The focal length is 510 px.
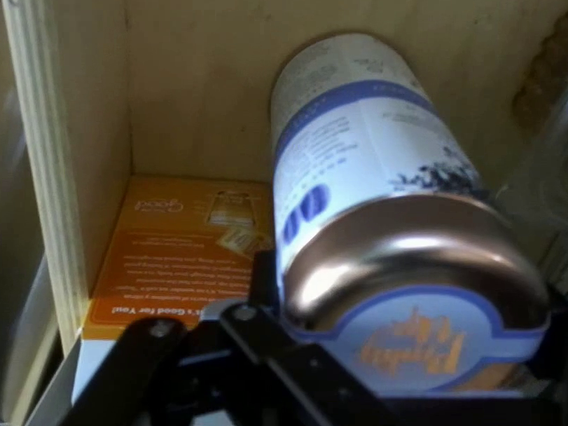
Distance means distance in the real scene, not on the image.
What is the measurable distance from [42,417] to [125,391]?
0.075 metres

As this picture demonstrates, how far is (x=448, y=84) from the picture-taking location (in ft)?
0.763

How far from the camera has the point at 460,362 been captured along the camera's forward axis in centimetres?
12.8

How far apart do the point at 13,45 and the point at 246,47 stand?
109mm

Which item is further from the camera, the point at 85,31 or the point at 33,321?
the point at 33,321

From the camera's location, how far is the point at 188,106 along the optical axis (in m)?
0.233

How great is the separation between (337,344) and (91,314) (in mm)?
94

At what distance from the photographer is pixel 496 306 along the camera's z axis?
11.8 cm

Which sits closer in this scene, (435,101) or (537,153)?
(537,153)

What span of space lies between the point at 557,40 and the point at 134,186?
19.3 centimetres

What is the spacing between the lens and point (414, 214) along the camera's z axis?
0.387 feet

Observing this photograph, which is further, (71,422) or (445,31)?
(445,31)

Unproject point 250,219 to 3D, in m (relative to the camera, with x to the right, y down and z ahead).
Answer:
(-0.015, 0.003, 0.230)

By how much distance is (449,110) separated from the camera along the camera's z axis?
0.789 ft

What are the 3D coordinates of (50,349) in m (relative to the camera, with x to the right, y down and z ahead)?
(-0.124, 0.073, 0.273)

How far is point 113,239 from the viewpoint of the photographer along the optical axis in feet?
0.681

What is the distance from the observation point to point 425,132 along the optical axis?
14.9cm

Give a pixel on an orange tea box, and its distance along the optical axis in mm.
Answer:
(177, 252), 206 mm
